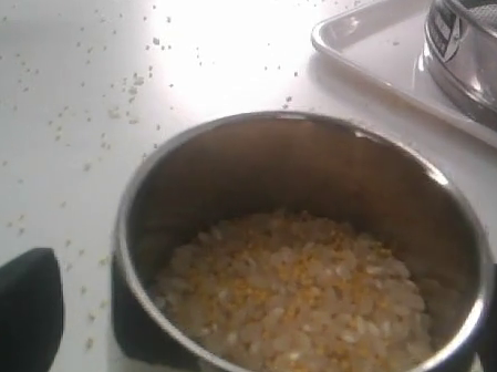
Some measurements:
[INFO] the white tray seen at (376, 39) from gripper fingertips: 25.9 cm
